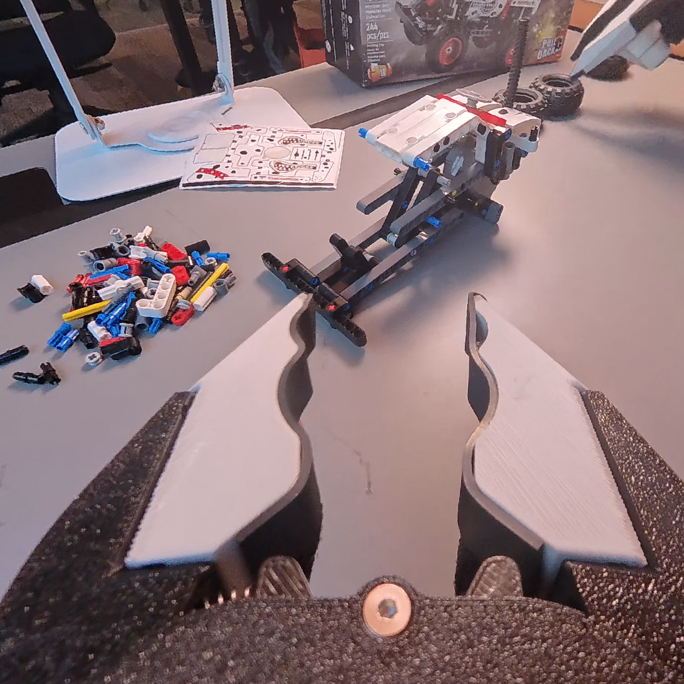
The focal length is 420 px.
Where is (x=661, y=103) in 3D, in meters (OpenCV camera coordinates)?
(0.347, -0.258, 0.410)

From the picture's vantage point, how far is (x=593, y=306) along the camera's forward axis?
0.807 ft

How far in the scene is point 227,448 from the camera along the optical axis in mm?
83

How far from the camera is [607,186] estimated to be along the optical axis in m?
0.324

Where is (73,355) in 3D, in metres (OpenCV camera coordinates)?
(-0.152, 0.008, 0.270)

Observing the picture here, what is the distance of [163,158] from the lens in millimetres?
412

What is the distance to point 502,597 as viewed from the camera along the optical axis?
0.176 feet

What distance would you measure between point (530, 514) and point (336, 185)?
13.39 inches

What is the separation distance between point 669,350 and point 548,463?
8.33 inches

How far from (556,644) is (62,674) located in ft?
0.192

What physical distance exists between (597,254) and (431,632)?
0.981 feet

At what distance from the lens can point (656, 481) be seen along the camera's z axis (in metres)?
0.066

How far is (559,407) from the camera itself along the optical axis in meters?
0.084

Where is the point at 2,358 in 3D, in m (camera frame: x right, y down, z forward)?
(-0.188, 0.009, 0.268)

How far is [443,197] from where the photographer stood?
262mm

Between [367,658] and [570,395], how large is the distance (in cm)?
6.6

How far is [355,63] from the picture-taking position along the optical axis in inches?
18.86
